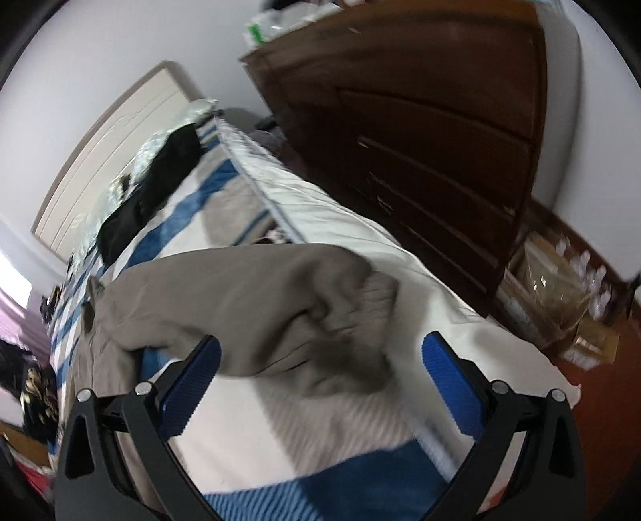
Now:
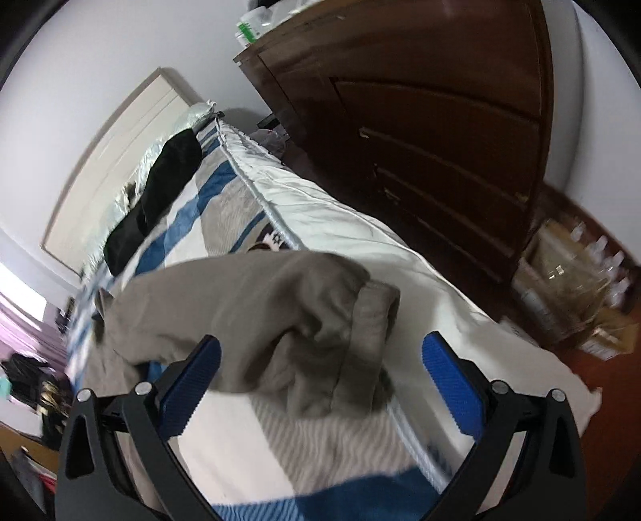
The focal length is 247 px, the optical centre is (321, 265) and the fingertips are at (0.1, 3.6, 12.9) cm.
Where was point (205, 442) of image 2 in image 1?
[205, 431]
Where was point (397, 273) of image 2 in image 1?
[395, 271]
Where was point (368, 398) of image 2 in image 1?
[371, 377]
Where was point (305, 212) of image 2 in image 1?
[308, 212]
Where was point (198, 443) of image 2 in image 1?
[198, 434]
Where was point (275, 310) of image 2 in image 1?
[286, 296]
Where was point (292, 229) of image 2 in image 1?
[296, 226]
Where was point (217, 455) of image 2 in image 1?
[217, 443]
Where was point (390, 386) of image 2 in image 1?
[390, 368]
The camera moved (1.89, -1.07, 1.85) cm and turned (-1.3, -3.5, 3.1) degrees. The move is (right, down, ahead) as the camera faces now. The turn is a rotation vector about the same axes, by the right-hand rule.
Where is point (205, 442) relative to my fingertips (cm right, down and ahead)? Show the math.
In image 1: (205, 431)
Lens distortion: too large to triangulate
Depth by eye ≈ 16.2 cm
Right of the camera ≈ -10.4 cm
Down from the camera ≈ 16.0 cm
From the fingertips = (right, down, depth) - fingertips = (-10.4, 16.0, 16.2) - (0.1, 3.6, 12.9) = (-10.5, 12.4, 3.3) cm
Would closing now pinch that exact spot? no
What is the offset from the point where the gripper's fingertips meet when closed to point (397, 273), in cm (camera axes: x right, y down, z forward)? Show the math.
In image 1: (395, 271)
Lens distortion: small
With the camera's turn undone = (395, 271) rotated by (1.3, 3.5, -3.1) degrees = (412, 261)
Disparity in x = 412 - 397 = 15 px
Pixels from centre = 412 - 321 = 91 px
Depth = (focal length · move right - pixels from centre · move ahead) / disparity = (247 · 1.89 - 91 · 1.85) / 15 = (466.83 - 168.35) / 15 = 298.48 / 15 = 19.9 cm
Right of the camera ≈ 6.4 cm
Down from the camera ≈ 0.7 cm
From the fingertips = (right, down, depth) - fingertips = (6.4, 0.7, 19.9) - (0.1, 3.6, 12.9) = (6.3, -2.9, 7.0) cm
Would closing now pinch that exact spot? no
